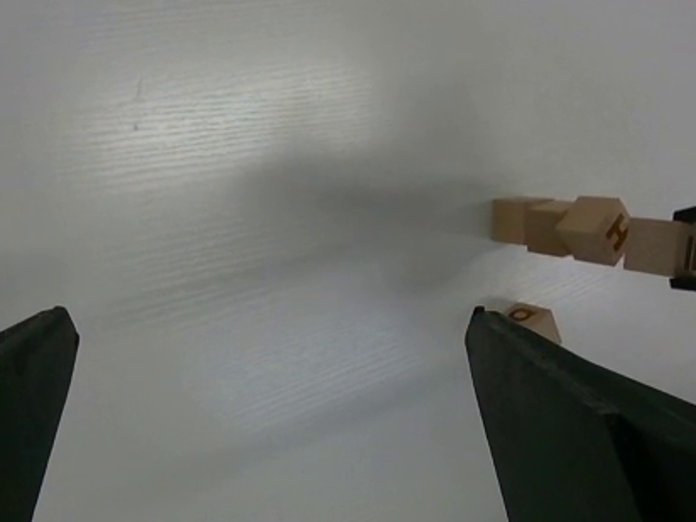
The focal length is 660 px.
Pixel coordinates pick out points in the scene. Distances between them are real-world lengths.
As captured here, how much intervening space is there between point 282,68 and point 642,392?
0.311 metres

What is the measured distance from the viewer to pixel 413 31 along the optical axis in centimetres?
41.3

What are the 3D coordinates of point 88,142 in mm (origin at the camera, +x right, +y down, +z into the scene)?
(-130, -59, 320)

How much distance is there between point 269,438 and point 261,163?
0.537 ft

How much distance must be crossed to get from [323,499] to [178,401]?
12.3 centimetres

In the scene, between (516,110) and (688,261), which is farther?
(516,110)

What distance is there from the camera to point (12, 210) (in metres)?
0.306

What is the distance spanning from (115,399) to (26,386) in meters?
0.237

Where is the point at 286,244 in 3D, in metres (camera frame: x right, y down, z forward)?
(-0.036, -0.010, 0.386)

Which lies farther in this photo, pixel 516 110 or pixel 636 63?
pixel 636 63

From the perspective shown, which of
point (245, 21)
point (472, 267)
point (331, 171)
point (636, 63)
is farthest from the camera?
point (636, 63)

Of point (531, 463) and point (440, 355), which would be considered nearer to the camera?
point (531, 463)

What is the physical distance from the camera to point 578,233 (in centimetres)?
40.4

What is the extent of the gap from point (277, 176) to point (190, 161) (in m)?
0.053

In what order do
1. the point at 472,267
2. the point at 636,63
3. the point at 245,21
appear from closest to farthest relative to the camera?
1. the point at 245,21
2. the point at 472,267
3. the point at 636,63

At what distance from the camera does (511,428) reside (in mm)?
126

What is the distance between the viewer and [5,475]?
0.371ft

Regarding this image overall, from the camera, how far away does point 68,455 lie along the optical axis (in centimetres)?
33.5

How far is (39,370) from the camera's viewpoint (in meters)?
0.127

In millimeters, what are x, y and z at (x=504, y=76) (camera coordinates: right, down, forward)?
(106, -126, 458)

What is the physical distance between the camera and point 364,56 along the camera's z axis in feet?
1.304

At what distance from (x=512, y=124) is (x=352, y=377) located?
0.208 metres

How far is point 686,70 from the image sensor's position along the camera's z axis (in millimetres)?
562
